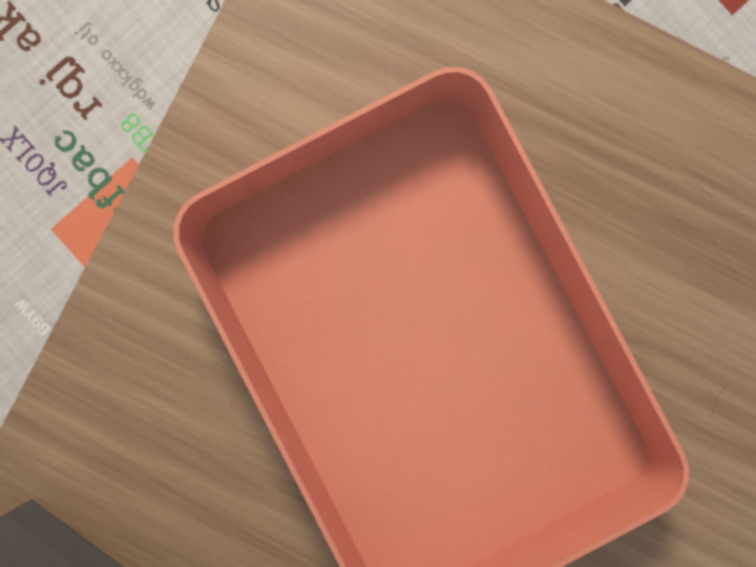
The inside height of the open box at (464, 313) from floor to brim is 3cm.
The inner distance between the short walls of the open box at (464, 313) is 16cm.
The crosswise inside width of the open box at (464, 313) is 11cm.
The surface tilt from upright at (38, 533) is 0 degrees.
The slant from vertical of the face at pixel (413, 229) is 90 degrees.
